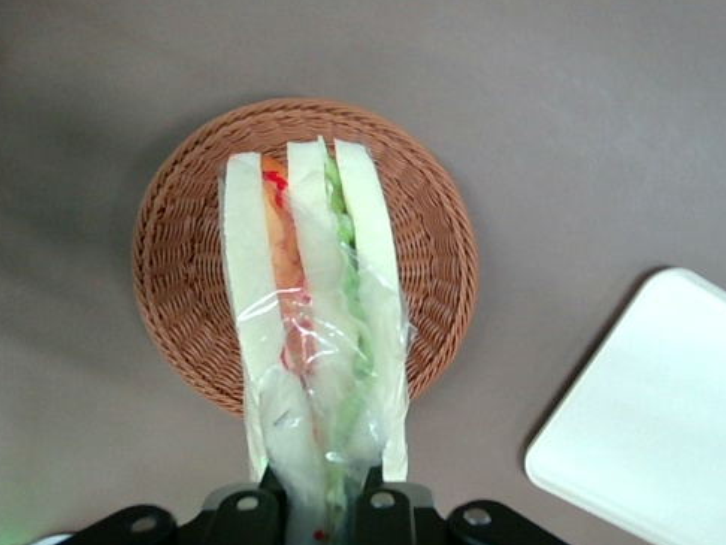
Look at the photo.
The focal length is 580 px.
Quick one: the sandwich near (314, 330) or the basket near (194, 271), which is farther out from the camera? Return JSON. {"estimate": "basket"}
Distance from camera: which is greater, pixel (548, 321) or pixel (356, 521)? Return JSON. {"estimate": "pixel (548, 321)"}
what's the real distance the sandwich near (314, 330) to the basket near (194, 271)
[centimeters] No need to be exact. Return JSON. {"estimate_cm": 44}
